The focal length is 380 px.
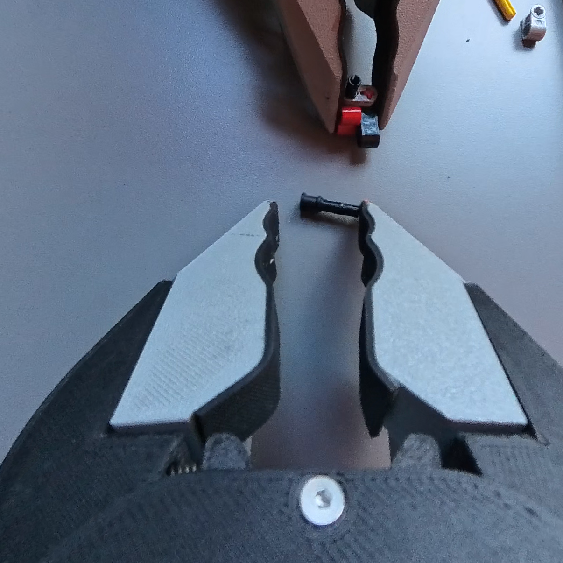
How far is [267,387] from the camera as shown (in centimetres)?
7.5

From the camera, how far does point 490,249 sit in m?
0.149

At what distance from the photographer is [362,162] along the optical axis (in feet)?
0.509

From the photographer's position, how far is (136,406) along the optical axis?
7.1cm

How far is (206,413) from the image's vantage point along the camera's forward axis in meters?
0.069

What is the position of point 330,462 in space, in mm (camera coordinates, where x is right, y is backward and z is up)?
(19, -140, -63)

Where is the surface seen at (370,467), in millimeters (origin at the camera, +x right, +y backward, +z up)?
(33, -140, -65)

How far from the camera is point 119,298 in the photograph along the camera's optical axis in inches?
5.88

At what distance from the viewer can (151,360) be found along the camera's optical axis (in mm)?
79

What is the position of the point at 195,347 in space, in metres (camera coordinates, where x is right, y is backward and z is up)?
(-0.017, -0.081, -0.013)

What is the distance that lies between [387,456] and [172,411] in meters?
0.100

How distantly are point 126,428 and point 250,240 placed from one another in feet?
0.192

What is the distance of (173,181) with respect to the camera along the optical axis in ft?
0.509

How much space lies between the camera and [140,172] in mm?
156

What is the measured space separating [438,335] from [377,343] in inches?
0.53
